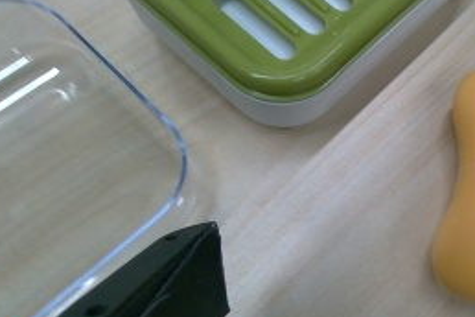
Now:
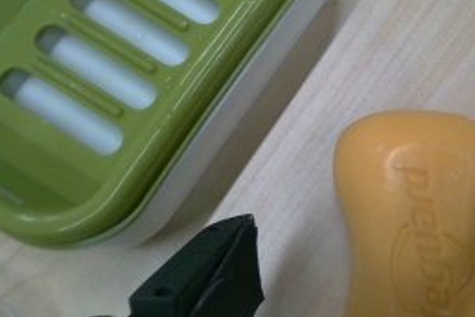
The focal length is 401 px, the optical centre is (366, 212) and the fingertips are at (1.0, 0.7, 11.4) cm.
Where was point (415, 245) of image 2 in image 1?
out of view
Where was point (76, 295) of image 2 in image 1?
[230, 162]
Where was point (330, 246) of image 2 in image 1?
[434, 166]
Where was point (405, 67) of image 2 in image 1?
out of view
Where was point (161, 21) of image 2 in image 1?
out of view
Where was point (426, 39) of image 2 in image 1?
out of view
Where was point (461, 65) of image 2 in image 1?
out of view
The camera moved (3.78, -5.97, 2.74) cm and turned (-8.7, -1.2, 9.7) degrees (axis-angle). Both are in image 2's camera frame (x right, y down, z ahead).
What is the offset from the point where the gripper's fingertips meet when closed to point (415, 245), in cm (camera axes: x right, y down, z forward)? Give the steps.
In image 1: out of view, so can't triangulate
Depth: about 10.3 cm
Right of the camera = (x - centre x) * depth / focal length = (415 - 366) * 10.3 / 401 = 1.3 cm
Down from the camera = (y - centre y) * depth / focal length = (245 - 212) * 10.3 / 401 = 0.8 cm
Offset = (right, down, depth) - fingertips = (1.3, 0.8, 10.3) - (1.0, 0.7, 11.4) = (0.3, 0.1, -1.1) cm
Is that point where the fingertips would close? yes
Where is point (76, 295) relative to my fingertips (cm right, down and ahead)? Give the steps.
In image 1: (230, 162)
Lens distortion: small
Corrected for the turn = (230, 162) rotated by (8.7, 1.2, -9.7) degrees = (224, 123)
Parallax in y = 123 - 295 = -172 px
Pixels from centre = 123 - 212 = -89 px
Depth = (focal length * move down - pixels from centre * move ahead) / parallax = (401 * (-5.97) - (-89) * 2.74) / (-172) = (-2393.97 - (-243.86)) / (-172) = -2150.11 / (-172) = 12.5 cm
Right of the camera: about -9.2 cm
Down from the camera: about 2.6 cm
Offset = (right, down, depth) - fingertips = (-9.2, 2.6, 12.5) - (1.0, 0.7, 11.4) = (-10.2, 1.9, 1.1) cm
Is that point where the fingertips would close? no
